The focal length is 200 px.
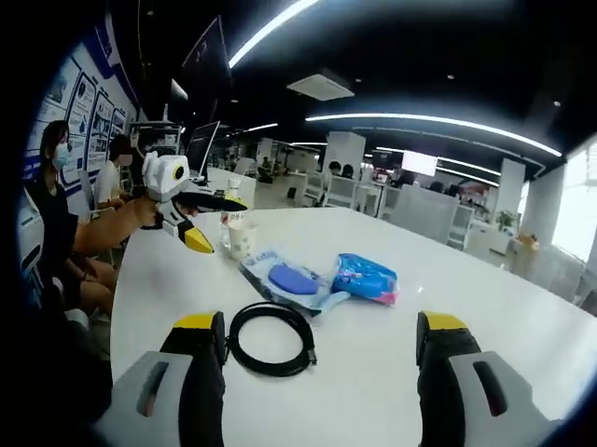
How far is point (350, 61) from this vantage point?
82.21 inches

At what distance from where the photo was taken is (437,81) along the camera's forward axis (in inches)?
74.14

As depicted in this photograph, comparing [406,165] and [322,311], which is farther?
[406,165]

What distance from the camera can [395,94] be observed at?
8.981 feet

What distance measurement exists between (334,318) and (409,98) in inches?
150.31

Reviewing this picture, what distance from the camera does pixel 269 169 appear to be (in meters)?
5.06

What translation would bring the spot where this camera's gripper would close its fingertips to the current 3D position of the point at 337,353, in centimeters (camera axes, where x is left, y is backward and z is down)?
(-2.0, -10.9, 12.3)

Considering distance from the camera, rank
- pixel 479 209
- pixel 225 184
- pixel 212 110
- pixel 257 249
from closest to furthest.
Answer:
pixel 257 249, pixel 212 110, pixel 225 184, pixel 479 209

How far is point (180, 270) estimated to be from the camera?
34.2 cm

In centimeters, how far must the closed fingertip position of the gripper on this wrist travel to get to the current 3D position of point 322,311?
18.0

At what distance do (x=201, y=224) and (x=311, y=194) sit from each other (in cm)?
309.1

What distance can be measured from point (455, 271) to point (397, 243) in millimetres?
265

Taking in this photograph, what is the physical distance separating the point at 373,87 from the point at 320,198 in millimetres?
2247

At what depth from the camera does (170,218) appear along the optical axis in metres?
0.26

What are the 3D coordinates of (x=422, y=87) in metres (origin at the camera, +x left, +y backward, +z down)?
(-1.690, -2.197, -2.208)

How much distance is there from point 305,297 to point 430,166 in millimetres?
3600

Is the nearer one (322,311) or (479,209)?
(322,311)

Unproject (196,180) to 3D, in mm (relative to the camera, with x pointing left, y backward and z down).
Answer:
(474, -675, -187)

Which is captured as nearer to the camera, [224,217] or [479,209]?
[224,217]

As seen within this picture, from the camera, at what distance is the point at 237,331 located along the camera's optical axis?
0.763ft

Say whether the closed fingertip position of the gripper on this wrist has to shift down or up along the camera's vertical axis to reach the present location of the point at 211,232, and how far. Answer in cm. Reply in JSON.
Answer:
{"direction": "up", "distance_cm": 3.8}

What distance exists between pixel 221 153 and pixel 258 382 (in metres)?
5.88

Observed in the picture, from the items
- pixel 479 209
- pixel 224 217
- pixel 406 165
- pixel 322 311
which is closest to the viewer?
pixel 322 311

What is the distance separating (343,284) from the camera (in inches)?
13.88

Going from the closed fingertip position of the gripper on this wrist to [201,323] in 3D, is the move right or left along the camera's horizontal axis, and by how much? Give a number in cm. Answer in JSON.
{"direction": "left", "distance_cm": 7.0}

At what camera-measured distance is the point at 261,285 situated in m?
0.34

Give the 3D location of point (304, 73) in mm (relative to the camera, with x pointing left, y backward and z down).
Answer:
(175, -2602, -2602)
